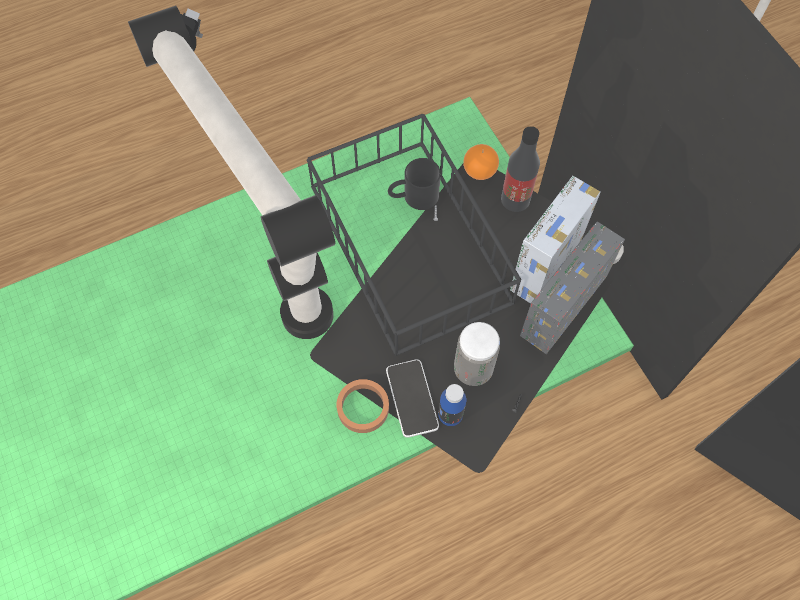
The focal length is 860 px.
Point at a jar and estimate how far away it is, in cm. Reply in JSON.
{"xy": [476, 353], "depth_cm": 149.4}
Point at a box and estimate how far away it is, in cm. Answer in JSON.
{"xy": [571, 287], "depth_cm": 153.3}
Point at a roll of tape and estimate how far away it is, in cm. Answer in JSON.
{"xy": [354, 387], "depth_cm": 159.9}
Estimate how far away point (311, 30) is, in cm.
286.5
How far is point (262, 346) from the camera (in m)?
1.651
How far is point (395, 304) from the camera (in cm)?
168.9
